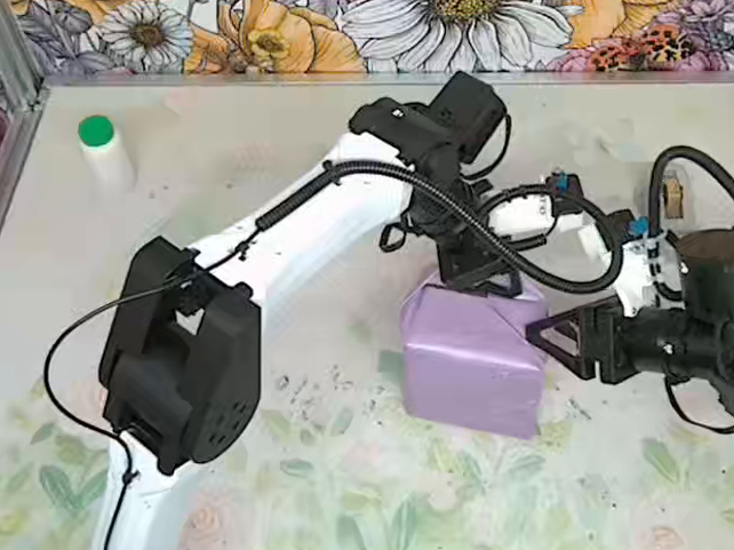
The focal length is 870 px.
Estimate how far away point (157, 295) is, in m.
0.547
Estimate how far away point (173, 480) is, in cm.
56.9
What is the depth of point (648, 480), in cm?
87.9
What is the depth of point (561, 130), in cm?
119.4
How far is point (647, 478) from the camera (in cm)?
88.0
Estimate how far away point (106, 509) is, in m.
0.603
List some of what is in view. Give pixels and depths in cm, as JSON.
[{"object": "white bottle green cap", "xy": [103, 148], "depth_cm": 105.5}]
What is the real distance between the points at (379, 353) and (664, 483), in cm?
32.4
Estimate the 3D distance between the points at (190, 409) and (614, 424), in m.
0.537
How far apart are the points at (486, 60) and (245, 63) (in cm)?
35.4
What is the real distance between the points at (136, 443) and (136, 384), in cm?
4.5
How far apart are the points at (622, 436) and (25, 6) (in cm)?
94.4
